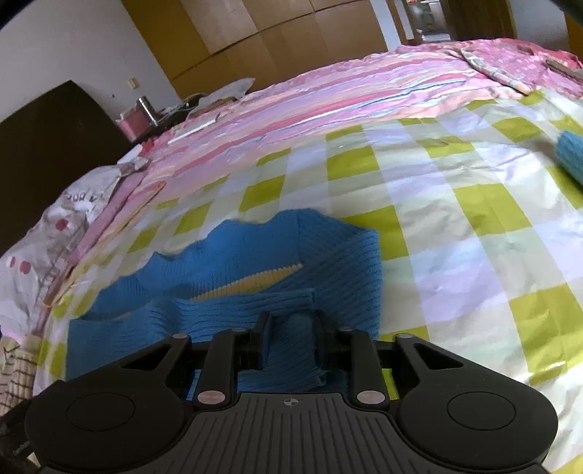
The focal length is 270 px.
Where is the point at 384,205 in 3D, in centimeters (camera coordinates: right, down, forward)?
(8.1, -4.1, 22.5)

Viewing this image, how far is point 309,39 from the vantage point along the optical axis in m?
1.514

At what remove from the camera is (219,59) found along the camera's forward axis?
64.82 inches

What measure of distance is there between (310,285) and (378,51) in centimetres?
212.8

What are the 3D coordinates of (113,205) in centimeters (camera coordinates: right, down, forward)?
(-51.2, -13.4, 65.7)

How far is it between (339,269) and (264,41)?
2.073 m

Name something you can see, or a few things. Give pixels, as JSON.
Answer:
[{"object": "turquoise garment", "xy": [572, 153]}]

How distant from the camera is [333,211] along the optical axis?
0.245 metres

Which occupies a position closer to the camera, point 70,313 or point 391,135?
point 391,135

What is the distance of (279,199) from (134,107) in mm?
1435

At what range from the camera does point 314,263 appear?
0.187 m

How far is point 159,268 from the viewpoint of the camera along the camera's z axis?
0.946ft

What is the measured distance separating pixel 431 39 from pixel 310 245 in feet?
15.510

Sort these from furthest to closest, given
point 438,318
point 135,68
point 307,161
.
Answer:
point 135,68 → point 307,161 → point 438,318

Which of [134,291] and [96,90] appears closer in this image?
[134,291]

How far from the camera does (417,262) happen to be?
177 mm

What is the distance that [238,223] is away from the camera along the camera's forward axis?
27.7cm

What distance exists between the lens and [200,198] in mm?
407
